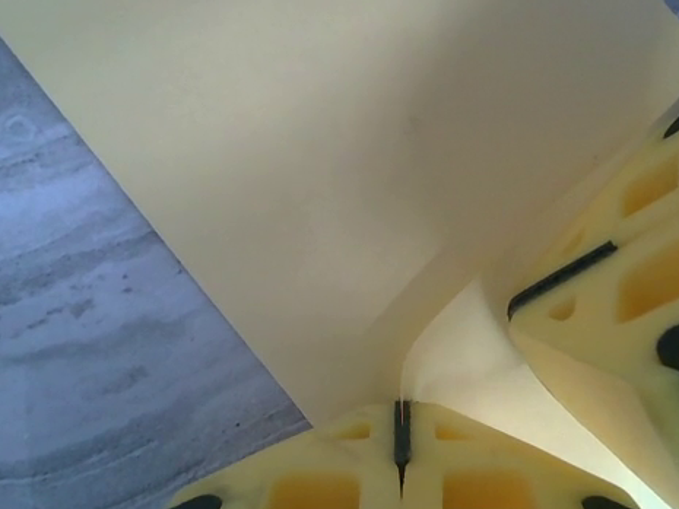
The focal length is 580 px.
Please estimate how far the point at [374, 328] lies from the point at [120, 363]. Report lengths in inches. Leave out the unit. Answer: 1.5
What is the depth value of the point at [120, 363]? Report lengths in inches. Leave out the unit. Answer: 3.4
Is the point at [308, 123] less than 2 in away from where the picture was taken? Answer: No.
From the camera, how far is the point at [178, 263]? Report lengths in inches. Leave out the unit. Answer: 3.4
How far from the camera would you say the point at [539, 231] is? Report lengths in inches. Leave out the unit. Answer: 3.8
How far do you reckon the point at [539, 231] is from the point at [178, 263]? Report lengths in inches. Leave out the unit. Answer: 2.3
